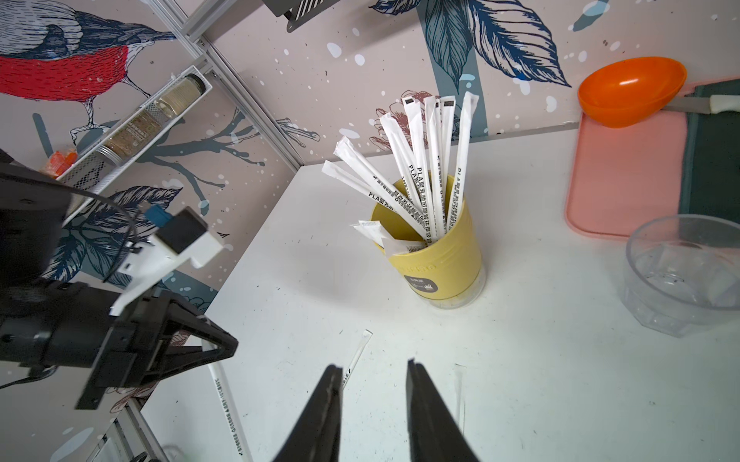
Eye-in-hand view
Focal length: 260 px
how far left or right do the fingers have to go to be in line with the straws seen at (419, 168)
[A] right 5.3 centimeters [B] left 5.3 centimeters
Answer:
A
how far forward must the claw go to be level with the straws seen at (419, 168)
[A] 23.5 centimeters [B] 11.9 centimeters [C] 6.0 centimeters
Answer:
A
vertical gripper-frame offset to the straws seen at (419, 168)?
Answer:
up 1.2 centimeters
